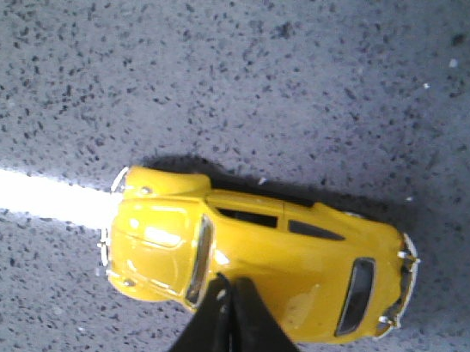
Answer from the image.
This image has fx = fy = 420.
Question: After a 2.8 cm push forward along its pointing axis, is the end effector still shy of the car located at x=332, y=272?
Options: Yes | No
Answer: No

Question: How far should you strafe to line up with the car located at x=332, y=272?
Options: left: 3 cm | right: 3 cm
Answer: right: 3 cm

